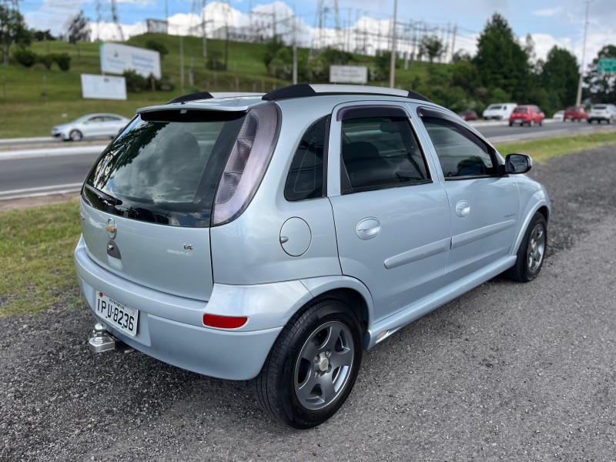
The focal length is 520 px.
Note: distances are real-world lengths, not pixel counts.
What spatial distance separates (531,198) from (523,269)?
0.68 m

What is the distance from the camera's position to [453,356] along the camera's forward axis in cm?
360

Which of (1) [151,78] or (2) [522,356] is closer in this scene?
(2) [522,356]

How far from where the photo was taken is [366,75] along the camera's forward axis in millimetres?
69062

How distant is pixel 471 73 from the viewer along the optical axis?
7619 cm

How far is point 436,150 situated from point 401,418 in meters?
1.80

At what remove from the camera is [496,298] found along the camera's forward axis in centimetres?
466

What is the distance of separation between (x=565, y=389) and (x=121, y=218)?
2.81 metres

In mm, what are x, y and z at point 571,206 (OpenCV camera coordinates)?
(4370, -402, 8555)

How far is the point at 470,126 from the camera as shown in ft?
13.4

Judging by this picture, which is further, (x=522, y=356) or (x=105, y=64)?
(x=105, y=64)

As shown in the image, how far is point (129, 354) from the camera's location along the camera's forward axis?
3541 millimetres

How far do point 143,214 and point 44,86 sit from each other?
170 ft

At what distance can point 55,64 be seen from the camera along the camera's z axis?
59.6m

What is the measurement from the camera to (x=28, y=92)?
4556 centimetres

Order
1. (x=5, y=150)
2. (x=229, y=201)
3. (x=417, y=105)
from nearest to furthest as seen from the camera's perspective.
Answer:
(x=229, y=201) < (x=417, y=105) < (x=5, y=150)

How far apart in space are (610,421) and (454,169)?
1.86 m

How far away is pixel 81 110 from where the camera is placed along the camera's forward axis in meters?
41.6

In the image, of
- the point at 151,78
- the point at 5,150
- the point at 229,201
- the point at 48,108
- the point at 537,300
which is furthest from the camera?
the point at 151,78

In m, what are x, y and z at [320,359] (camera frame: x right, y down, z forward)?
(0.07, 0.70, 2.81)

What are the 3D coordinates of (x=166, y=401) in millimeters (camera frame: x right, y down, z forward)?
(-826, 997, 3020)

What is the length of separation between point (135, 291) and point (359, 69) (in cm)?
6943

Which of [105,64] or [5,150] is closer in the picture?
[5,150]
